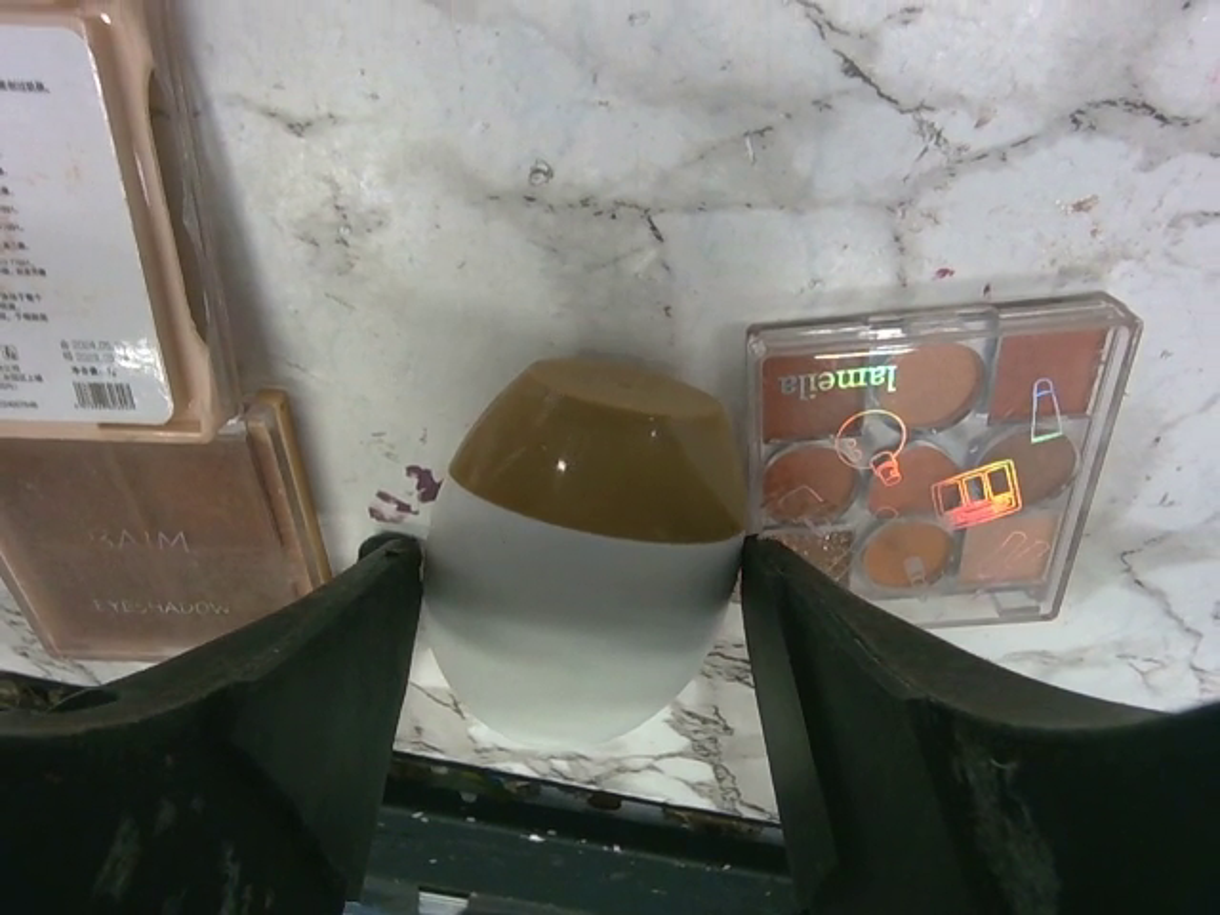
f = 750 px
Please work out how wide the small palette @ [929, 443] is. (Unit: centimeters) 6.6 cm
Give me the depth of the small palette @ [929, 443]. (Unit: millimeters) 142 mm
